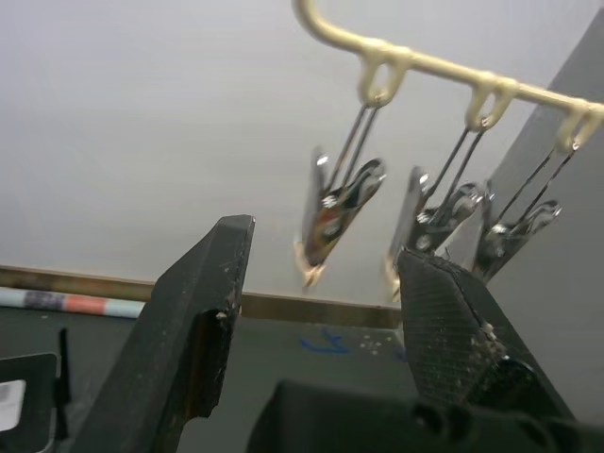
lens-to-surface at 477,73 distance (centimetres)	15.1
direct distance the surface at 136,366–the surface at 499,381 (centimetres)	6.2
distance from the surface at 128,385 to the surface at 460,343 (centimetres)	6.0
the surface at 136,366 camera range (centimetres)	6.3
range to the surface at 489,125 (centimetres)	19.6
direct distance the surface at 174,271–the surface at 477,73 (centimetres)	14.2
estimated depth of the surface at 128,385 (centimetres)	6.1
